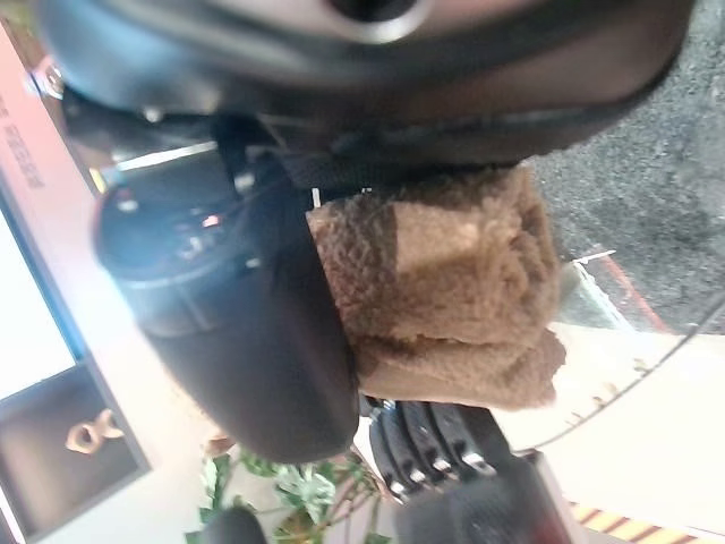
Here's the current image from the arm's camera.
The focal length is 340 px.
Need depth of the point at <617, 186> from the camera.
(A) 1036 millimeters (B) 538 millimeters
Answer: B
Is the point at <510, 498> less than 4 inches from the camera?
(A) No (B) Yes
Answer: A
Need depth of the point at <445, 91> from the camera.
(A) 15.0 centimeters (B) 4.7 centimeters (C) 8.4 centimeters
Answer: B
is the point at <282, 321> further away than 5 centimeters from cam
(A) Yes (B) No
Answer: A
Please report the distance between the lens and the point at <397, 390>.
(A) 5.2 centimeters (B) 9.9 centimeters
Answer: B
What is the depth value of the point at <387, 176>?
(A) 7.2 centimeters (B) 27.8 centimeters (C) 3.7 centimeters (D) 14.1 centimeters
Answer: A
